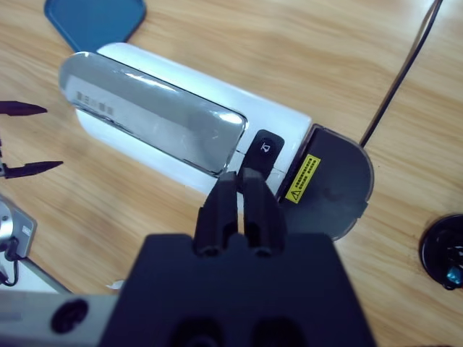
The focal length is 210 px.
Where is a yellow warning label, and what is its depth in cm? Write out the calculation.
Pixel: (304, 178)
Opposite edges: (291, 201), (314, 156)
Size in the image = sqrt((314 - 291)^2 + (201 - 156)^2) = 51 px
Physical size ≈ 4.6 cm
Distance from the camera = focal length * physical size / size in the image = 210 * 4.6 / 51 = 18.9 cm
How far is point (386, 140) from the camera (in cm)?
33.3
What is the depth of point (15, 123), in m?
0.491
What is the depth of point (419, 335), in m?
0.331
